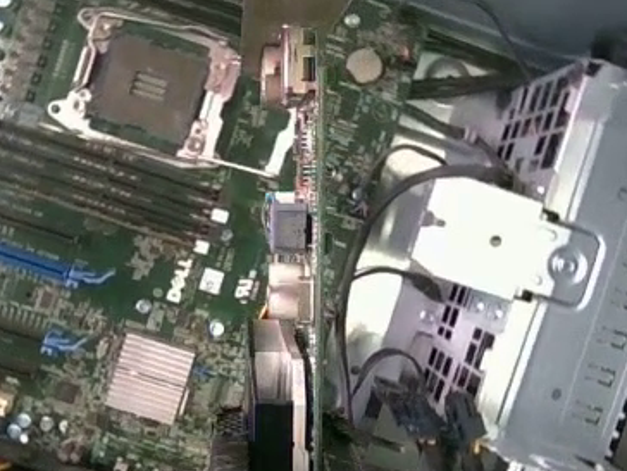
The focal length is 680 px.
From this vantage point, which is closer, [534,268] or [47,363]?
[534,268]

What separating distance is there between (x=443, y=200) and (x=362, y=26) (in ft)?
0.43

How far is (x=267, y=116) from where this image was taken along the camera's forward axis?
1.288 feet

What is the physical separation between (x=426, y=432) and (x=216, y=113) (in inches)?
7.90

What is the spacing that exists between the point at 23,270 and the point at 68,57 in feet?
0.41

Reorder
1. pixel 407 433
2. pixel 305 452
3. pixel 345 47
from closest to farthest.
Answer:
pixel 305 452 < pixel 407 433 < pixel 345 47

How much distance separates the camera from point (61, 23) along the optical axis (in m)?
0.37

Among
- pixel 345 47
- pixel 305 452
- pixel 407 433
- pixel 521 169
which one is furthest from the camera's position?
pixel 345 47

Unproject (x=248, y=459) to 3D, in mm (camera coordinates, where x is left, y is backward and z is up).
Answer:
(12, -129, -43)

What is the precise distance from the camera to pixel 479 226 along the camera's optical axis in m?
0.33

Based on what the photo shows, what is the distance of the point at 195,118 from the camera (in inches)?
15.12

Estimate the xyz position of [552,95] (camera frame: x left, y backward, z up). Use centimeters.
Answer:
(-12.3, -36.3, 7.3)

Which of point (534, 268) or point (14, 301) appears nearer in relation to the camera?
point (534, 268)

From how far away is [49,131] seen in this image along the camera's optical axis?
0.38m

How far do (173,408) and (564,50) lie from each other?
0.991 feet

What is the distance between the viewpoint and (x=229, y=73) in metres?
0.38

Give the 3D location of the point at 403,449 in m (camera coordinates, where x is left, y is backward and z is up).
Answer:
(-0.043, -0.333, -0.103)

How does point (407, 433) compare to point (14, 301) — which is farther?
point (14, 301)

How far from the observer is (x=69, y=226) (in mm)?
378

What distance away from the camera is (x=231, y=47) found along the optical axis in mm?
384

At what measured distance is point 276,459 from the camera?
130 mm

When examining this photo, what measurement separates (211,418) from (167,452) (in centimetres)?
3.2

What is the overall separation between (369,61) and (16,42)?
0.20 metres
